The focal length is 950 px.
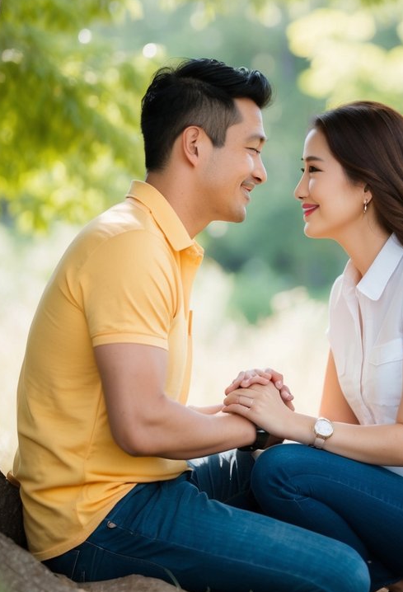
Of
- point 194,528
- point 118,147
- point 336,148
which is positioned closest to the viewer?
point 194,528

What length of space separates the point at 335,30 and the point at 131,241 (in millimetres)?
14188

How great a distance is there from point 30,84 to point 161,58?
1540 millimetres

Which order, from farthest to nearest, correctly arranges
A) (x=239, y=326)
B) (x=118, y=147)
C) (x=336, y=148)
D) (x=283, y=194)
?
(x=283, y=194) → (x=239, y=326) → (x=118, y=147) → (x=336, y=148)

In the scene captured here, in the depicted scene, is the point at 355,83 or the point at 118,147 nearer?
the point at 118,147

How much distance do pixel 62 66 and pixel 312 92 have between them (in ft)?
42.3

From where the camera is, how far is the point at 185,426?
2800 millimetres

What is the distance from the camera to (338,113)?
3441 mm

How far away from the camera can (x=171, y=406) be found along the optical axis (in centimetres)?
277

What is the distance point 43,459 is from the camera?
294 centimetres

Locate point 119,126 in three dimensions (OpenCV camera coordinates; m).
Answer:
(-0.67, -1.39, 7.76)

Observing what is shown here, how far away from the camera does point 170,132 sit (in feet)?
10.7

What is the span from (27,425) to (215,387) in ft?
12.4

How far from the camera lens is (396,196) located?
3372mm

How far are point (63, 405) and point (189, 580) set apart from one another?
2.13 feet

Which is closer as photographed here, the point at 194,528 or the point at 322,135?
the point at 194,528

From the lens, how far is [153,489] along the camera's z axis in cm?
298

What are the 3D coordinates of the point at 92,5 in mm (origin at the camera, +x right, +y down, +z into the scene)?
(-897, -2387, 7730)

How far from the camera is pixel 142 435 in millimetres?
2737

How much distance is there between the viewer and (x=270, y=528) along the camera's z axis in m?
2.91

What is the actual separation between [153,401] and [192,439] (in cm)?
19

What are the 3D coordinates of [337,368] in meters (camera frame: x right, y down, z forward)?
(0.51, 0.27, 3.58)
